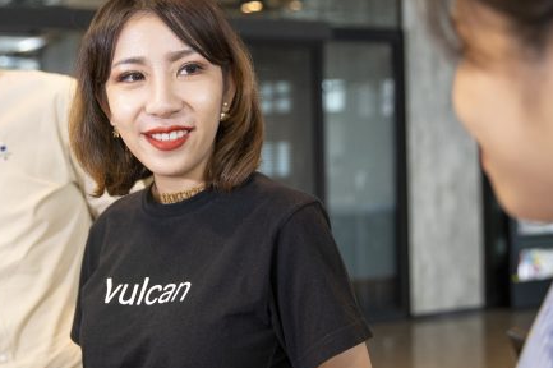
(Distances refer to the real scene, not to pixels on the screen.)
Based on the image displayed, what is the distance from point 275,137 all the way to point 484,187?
93.6 inches

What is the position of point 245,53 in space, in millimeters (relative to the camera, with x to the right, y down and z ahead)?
(-53, -224, 1432)

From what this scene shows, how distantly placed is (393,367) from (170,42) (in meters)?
5.30

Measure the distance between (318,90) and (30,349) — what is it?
19.1 ft

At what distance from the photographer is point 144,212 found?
1.40 m

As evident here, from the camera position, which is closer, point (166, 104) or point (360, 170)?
point (166, 104)

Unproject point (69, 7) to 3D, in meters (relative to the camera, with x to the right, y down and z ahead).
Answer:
(-1.53, -1.31, 6.07)

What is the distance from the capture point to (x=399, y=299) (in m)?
8.07

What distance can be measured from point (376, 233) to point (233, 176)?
21.9 feet

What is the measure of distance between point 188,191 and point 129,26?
0.93 ft

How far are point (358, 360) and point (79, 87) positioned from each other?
2.23ft

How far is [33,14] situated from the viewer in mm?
5826

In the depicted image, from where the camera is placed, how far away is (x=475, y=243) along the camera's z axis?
836 cm

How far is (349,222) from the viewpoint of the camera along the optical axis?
25.5 ft

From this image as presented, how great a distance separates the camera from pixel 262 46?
718 cm

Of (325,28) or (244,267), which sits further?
(325,28)

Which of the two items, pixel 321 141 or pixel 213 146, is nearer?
pixel 213 146

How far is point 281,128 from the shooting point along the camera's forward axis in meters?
7.30

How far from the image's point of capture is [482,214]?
840 cm

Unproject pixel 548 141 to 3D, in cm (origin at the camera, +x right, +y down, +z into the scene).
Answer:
(21, -3, 66)

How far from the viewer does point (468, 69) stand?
0.72 meters
